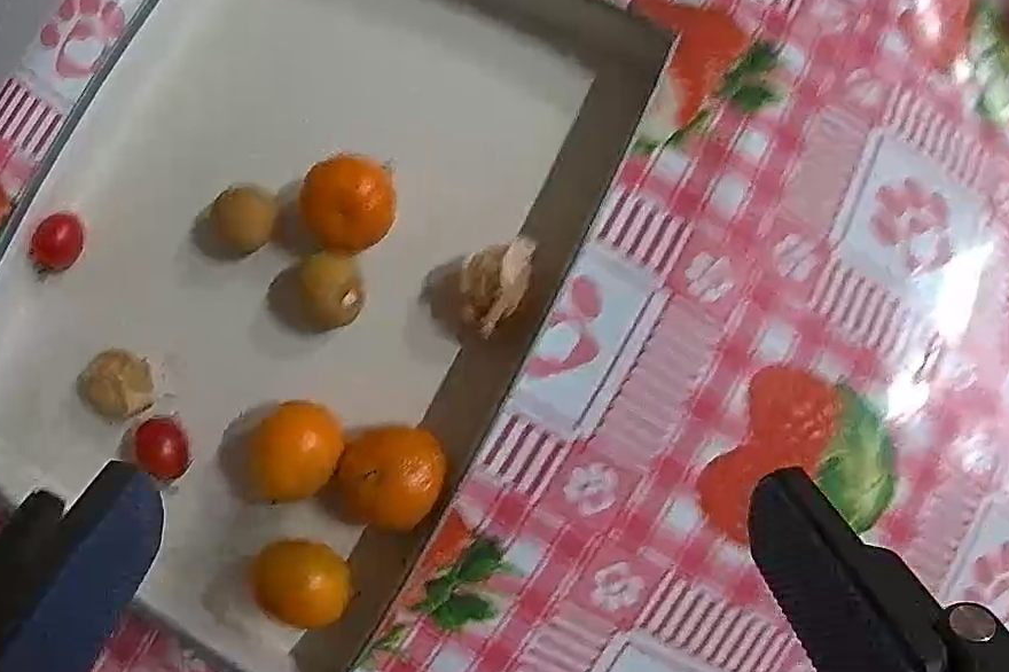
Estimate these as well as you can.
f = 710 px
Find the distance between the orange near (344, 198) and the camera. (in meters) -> 0.246
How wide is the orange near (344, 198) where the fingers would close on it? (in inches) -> 1.4
